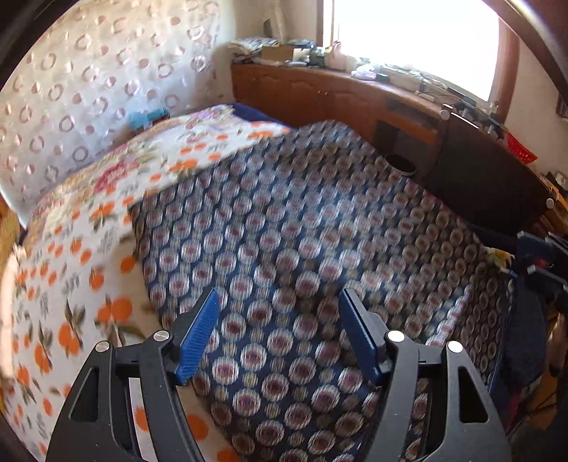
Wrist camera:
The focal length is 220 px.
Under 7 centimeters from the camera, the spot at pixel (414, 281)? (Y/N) N.
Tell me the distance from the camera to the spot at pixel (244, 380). 11.6 centimeters.
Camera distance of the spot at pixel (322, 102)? 116.2 centimeters.
